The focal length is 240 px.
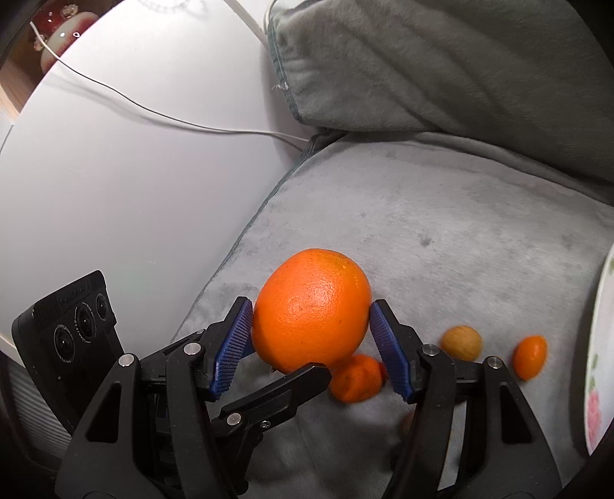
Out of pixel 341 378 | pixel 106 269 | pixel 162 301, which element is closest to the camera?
pixel 341 378

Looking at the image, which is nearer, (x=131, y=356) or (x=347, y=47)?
(x=131, y=356)

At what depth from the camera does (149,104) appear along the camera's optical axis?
7.53 inches

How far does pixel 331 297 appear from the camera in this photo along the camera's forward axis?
10.5cm

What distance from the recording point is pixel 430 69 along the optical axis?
0.15 metres

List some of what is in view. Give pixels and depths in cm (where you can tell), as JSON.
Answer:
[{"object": "little oval kumquat", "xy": [530, 358]}, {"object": "small mandarin", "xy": [356, 378], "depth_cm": 12.7}, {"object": "grey plush blanket", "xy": [442, 230], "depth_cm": 17.7}, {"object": "floral plate", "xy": [599, 345]}, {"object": "big round orange", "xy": [311, 309], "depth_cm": 10.3}, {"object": "tan round fruit", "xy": [461, 342], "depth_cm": 11.2}]

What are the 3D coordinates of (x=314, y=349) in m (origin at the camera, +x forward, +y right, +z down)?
(0.101, 0.003, 0.049)

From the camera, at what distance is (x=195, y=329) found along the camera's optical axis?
10.71 inches

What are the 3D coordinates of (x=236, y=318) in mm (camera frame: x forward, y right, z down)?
(96, -31, 33)

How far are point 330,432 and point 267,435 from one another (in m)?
0.06

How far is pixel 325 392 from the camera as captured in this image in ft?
0.51

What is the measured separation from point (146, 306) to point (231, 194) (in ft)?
0.66

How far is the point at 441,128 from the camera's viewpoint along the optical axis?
20.6cm

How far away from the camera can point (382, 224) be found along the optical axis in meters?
0.21

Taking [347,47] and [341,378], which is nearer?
[341,378]

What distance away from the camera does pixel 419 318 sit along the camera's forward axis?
154mm

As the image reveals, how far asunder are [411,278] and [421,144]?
16.2 centimetres

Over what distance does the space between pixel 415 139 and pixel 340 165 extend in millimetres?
100
